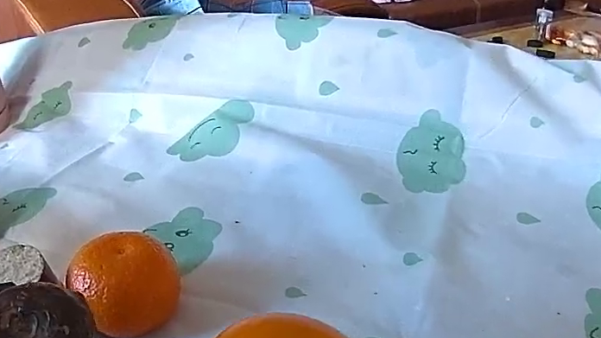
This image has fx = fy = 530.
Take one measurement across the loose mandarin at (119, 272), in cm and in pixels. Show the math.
Real span ≈ 4.6 cm
Opposite edges: (96, 237), (159, 330)
Span in the image = √((159 − 96)² + (330 − 237)²) = 112 px
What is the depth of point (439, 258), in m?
0.240
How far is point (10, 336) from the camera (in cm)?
14.3
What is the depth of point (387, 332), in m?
0.206
